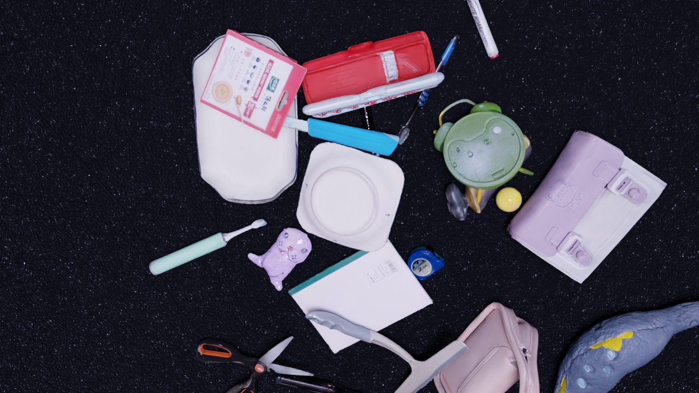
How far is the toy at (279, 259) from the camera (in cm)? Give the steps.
Edges: (266, 271), (307, 234)
True span across the line of sight ≈ 9.4 cm
Span in the image = sqrt((307 - 266)^2 + (271 - 234)^2) = 55 px
Focal length ≈ 500 px
Distance from the camera = focal length * true span / span in the image = 500 * 9.4 / 55 = 85.5 cm
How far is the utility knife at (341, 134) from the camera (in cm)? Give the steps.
Edges: (285, 119), (396, 147)
True span across the line of sight ≈ 17.7 cm
Span in the image = sqrt((396 - 285)^2 + (147 - 119)^2) = 114 px
Distance from the camera = focal length * true span / span in the image = 500 * 17.7 / 114 = 77.6 cm
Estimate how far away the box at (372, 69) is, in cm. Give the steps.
Edges: (303, 91), (433, 55)
True span across the line of sight ≈ 19.4 cm
Span in the image = sqrt((433 - 303)^2 + (91 - 55)^2) = 135 px
Distance from the camera = focal length * true span / span in the image = 500 * 19.4 / 135 = 71.9 cm
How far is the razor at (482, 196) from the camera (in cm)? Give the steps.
Edges: (447, 205), (531, 151)
True span across the line of sight ≈ 15.9 cm
Span in the image = sqrt((531 - 447)^2 + (205 - 151)^2) = 100 px
Distance from the camera = focal length * true span / span in the image = 500 * 15.9 / 100 = 79.5 cm
